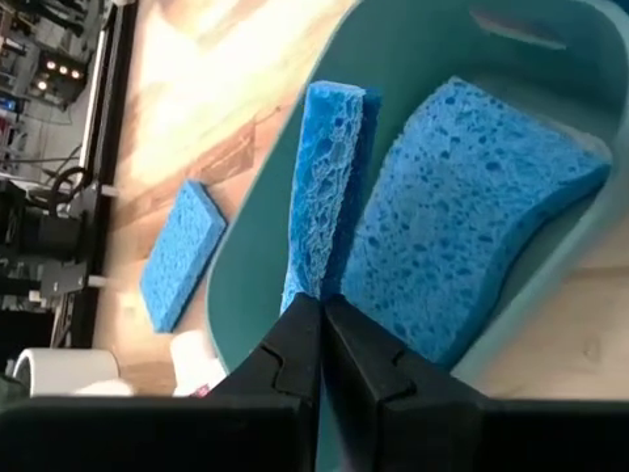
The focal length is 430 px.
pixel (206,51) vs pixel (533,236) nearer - Pixel (533,236).
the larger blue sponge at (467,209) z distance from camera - 15.3cm.
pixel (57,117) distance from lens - 492.4cm.
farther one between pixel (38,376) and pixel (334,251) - Pixel (38,376).
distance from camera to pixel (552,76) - 14.1cm.
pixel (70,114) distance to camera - 455.5cm.
